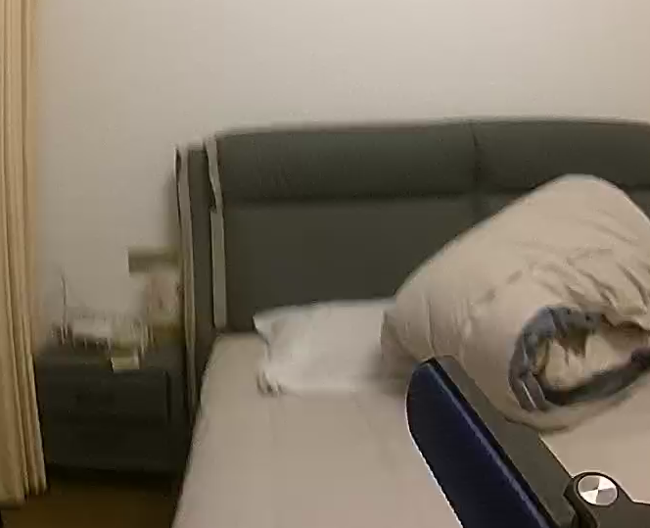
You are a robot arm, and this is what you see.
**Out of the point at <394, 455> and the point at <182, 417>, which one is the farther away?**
the point at <182, 417>

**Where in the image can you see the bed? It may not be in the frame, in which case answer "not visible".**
<335, 496>

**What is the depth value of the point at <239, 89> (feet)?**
6.4 feet

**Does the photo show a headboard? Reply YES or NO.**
YES

